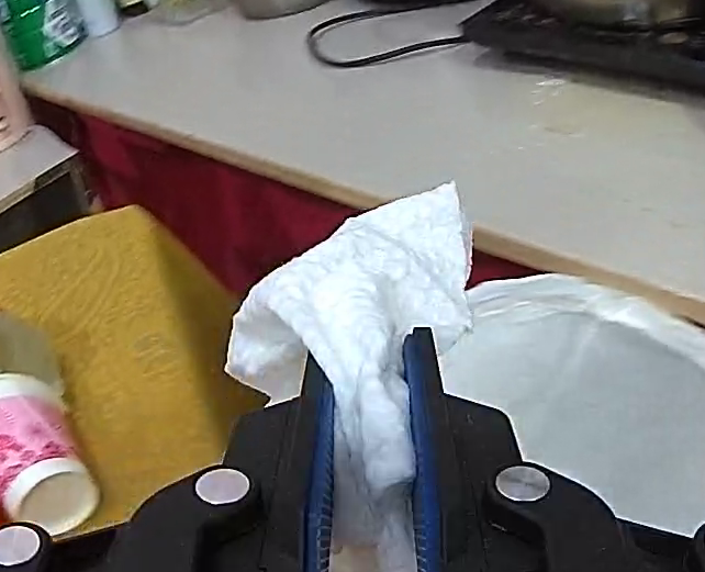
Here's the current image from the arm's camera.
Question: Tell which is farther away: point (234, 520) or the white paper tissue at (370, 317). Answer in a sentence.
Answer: Of point (234, 520) and the white paper tissue at (370, 317), the one sitting further away is the white paper tissue at (370, 317).

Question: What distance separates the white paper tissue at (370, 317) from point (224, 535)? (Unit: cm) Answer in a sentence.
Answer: A string stretched from the white paper tissue at (370, 317) to point (224, 535) would measure 5.1 cm.

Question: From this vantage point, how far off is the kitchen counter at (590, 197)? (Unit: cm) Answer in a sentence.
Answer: In camera coordinates, the kitchen counter at (590, 197) has a depth of 42.3 cm.

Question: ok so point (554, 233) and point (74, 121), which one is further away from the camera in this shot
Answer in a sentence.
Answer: As for point (554, 233) and point (74, 121), the farther away is point (74, 121).

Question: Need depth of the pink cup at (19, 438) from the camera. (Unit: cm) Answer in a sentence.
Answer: Along the camera's viewing axis, the pink cup at (19, 438) is 33.4 cm out.

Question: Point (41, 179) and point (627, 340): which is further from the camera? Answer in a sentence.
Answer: Of the pair point (41, 179) and point (627, 340), the one farther out is point (41, 179).

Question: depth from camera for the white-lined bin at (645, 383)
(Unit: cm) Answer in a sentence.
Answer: Along the camera's viewing axis, the white-lined bin at (645, 383) is 36.8 cm out.

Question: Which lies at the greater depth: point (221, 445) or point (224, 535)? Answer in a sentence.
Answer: Comparing point (224, 535) and point (221, 445), the more distant object is point (221, 445).

